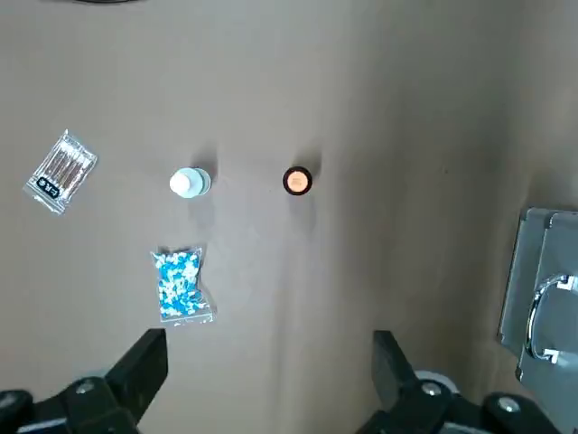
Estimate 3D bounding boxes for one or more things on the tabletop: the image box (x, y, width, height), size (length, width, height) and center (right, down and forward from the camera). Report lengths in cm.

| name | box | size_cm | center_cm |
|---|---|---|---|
| white bottle | [170, 167, 41, 32] | [4.5, 3.7, 10.2] | [-14.9, -5.5, 55.1] |

